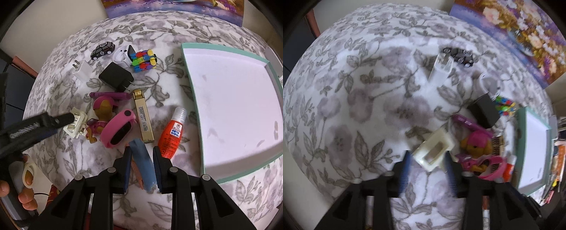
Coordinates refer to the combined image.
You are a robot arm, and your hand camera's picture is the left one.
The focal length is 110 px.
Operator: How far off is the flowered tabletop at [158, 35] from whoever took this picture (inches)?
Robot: It's about 8 in away.
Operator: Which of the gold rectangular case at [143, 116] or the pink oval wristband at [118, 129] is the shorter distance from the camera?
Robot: The pink oval wristband is the nearer one.
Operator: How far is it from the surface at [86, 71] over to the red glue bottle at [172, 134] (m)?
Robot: It's about 0.22 m.
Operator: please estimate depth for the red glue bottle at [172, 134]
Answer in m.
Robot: Depth: 0.13 m.
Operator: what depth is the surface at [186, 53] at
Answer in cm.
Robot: 17 cm or so.
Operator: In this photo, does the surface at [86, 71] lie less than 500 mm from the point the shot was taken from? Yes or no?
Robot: Yes.
